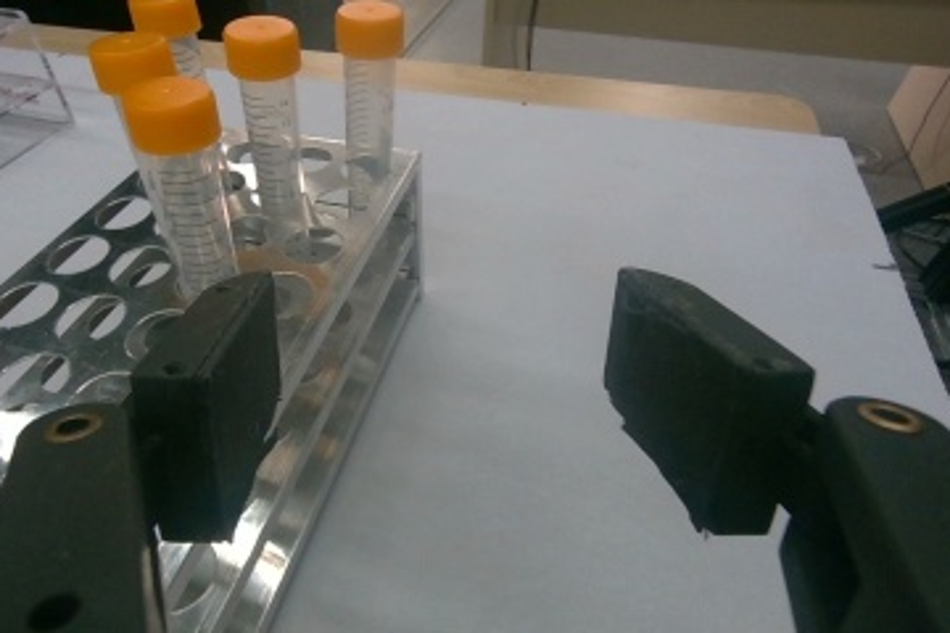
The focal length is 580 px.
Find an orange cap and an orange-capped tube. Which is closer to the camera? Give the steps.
Orange cap: pixel (262, 35), depth ~ 15.8 cm
Orange-capped tube: pixel (172, 117), depth ~ 12.9 cm
Comparison: 12.9 < 15.8
Closer to the camera: orange-capped tube
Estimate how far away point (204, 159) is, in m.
0.139
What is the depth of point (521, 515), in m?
0.195
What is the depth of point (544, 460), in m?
0.209
